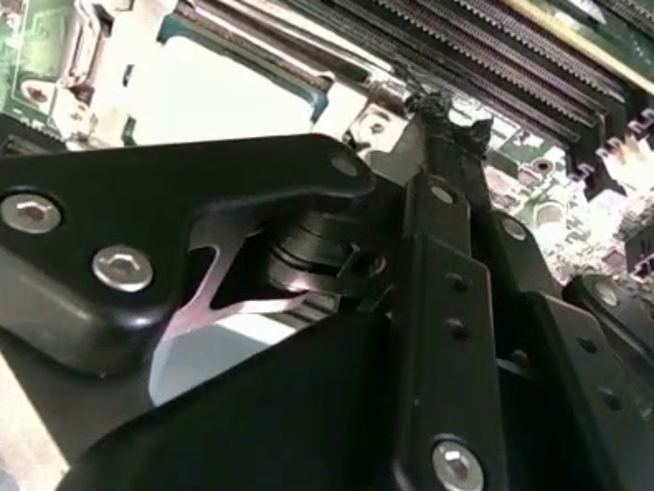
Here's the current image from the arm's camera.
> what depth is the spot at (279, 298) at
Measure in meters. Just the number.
0.110
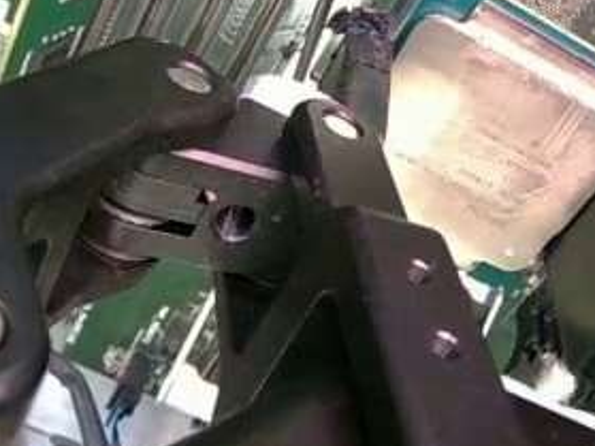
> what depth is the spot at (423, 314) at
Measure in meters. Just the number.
0.080
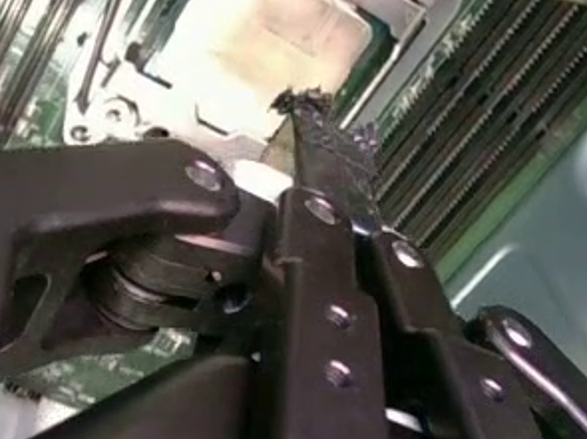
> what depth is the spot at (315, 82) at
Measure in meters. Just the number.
0.199
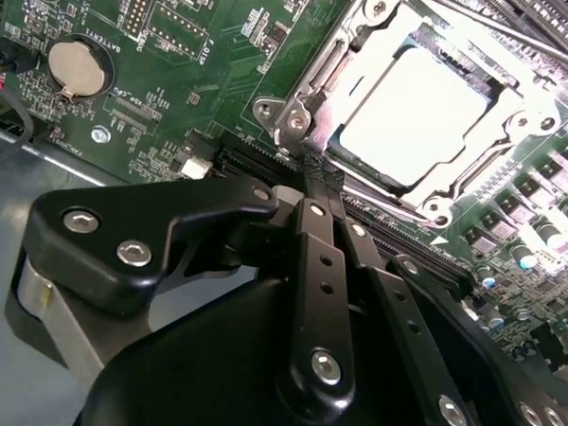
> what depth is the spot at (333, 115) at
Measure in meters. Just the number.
0.139
